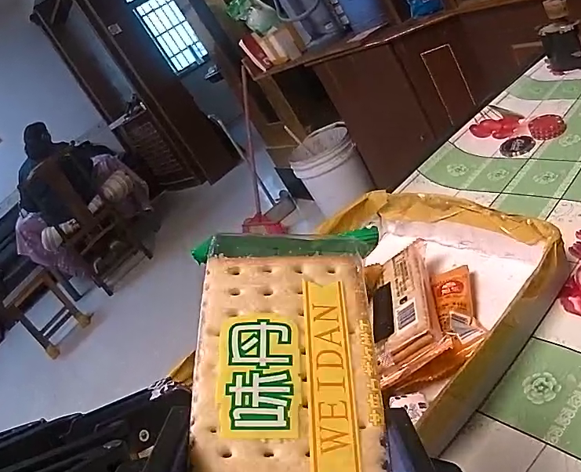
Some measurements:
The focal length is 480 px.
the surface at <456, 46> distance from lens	140 cm.
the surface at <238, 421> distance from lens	10 cm.
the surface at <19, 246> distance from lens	317 cm.
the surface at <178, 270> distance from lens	285 cm.
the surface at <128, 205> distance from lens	343 cm.
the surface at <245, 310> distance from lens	13 cm.
